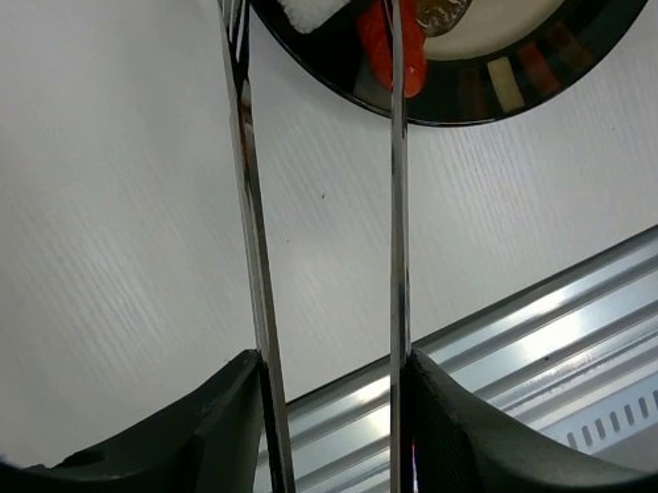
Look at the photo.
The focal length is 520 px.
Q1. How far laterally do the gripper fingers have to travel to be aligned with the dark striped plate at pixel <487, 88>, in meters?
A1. 0.078 meters to the right

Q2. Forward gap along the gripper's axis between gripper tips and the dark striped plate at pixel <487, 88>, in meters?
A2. 0.166 meters

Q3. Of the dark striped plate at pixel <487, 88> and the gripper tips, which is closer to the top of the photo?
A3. the dark striped plate at pixel <487, 88>

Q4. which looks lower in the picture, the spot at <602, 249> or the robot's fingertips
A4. the robot's fingertips

